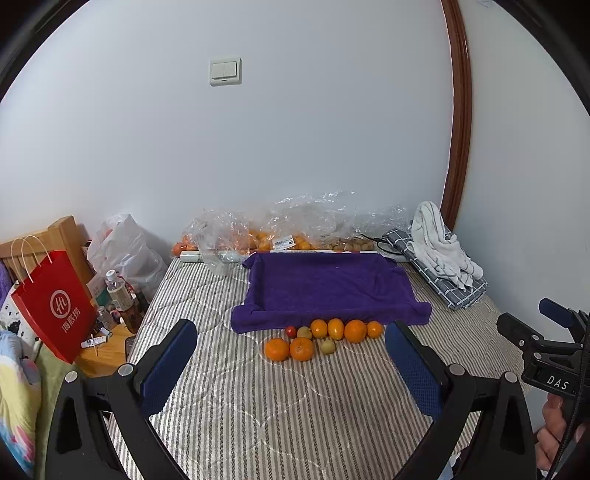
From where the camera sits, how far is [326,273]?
553 mm

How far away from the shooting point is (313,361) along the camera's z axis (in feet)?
1.148

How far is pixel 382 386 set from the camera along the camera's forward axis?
30.1 centimetres

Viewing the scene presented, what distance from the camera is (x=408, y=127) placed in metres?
0.580

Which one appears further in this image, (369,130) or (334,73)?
(369,130)

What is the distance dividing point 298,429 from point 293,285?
0.317 m

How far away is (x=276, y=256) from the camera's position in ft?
1.845

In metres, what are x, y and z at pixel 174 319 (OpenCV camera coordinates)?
(-0.240, 0.128, 0.407)

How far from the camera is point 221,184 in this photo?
0.620 meters

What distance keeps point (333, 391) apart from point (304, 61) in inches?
30.21

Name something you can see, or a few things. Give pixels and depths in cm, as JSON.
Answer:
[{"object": "striped bed", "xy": [295, 406], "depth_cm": 27.8}, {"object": "purple towel", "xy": [325, 288], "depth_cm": 50.8}]

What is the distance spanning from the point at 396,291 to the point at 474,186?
0.539 m

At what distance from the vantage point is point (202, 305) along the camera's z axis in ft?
1.481

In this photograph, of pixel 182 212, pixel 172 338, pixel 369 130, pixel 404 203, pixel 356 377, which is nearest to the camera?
pixel 172 338

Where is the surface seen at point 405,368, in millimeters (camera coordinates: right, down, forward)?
(51, 50, 84)

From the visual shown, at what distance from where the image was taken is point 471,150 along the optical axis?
1.835 feet

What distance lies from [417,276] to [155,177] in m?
0.825

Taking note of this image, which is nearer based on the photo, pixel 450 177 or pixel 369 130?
pixel 369 130
